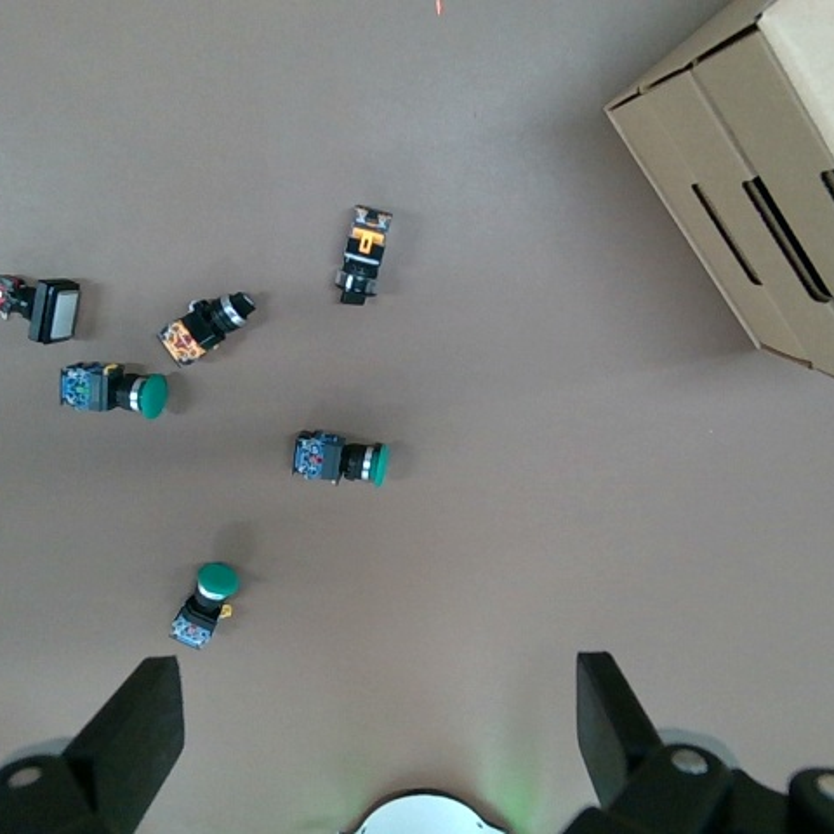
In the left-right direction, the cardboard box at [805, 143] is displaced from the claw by 7.4 in to the right.
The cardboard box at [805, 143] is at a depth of 12.2 in.
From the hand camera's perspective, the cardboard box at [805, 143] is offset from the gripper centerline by 6.7 in up.
